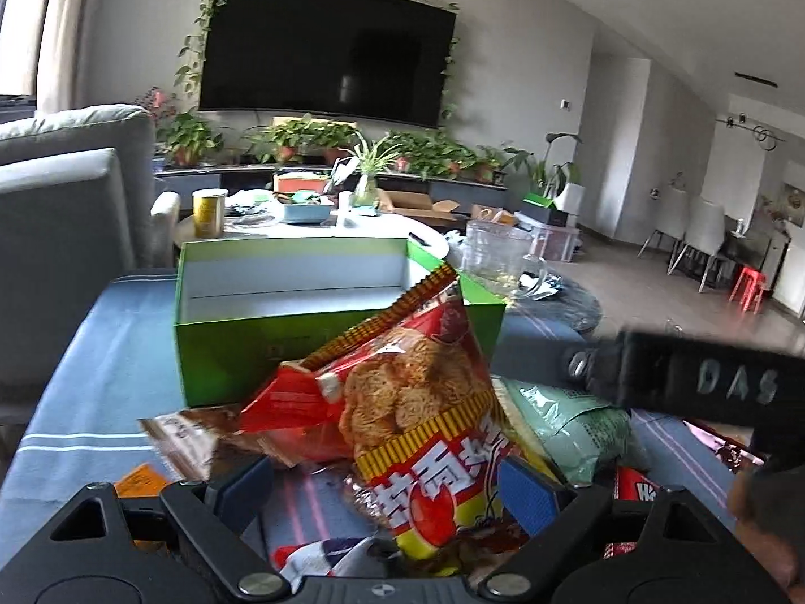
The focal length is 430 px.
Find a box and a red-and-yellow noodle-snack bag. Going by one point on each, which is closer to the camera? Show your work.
Box: pixel (256, 303), depth ≈ 45.0 cm
Red-and-yellow noodle-snack bag: pixel (403, 389), depth ≈ 18.8 cm
Comparison: 18.8 < 45.0
Closer: red-and-yellow noodle-snack bag
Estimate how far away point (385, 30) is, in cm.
210.8
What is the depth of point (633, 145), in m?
3.414
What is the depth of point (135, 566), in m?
0.059
